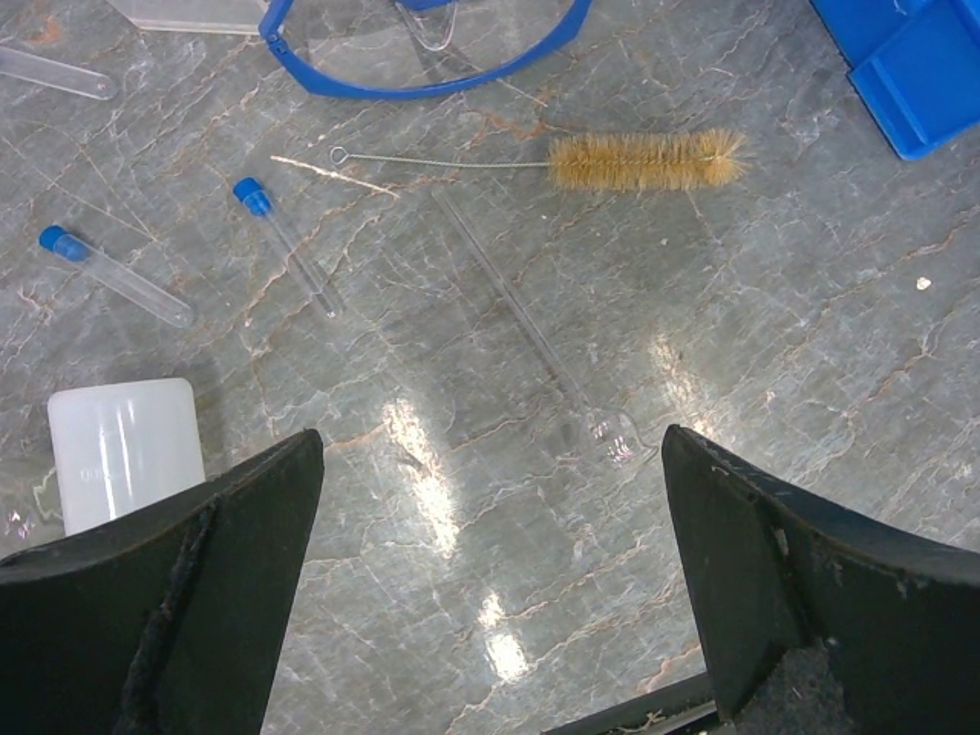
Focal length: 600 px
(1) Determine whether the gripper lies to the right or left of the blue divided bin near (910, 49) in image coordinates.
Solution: left
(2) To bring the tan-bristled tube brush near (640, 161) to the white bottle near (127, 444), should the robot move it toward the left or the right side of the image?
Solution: left
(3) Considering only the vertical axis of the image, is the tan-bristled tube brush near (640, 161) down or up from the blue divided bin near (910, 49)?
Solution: down
